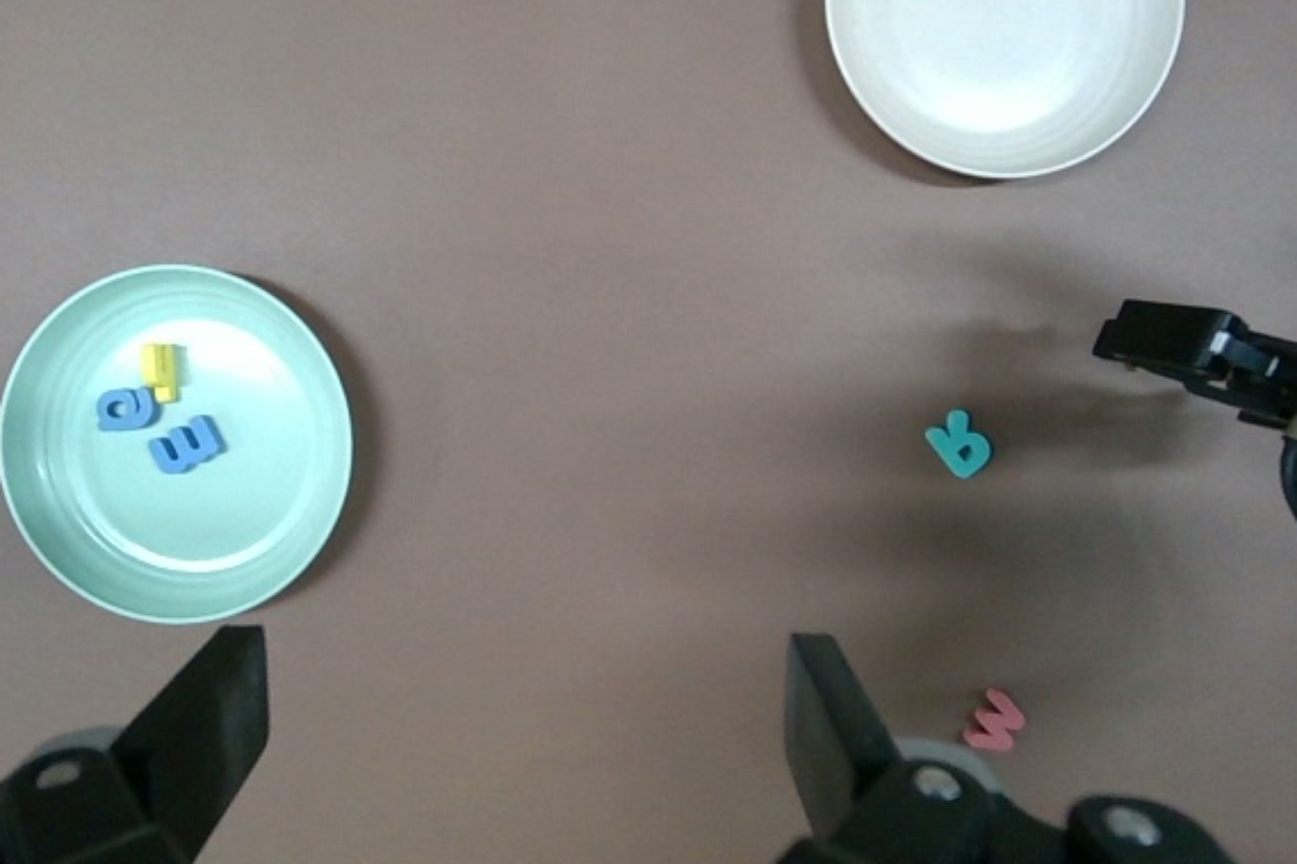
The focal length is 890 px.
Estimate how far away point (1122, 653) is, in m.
0.52
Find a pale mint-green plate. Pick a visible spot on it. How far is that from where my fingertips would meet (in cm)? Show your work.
Where the fingertips would meet: at (528, 676), depth ≈ 16.4 cm
Pale mint-green plate: at (199, 543), depth ≈ 50.5 cm
Ahead = object depth - fingertip depth = 50.5 - 16.4 = 34.1 cm
Right of the fingertips ≈ -21.0 cm
Down from the fingertips ≈ 5.3 cm
Distance = √(ahead² + right² + down²) = √(34.1² + (-21.0)² + 5.3²) = 40.4 cm
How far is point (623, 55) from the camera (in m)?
0.51
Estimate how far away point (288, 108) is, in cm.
50.9
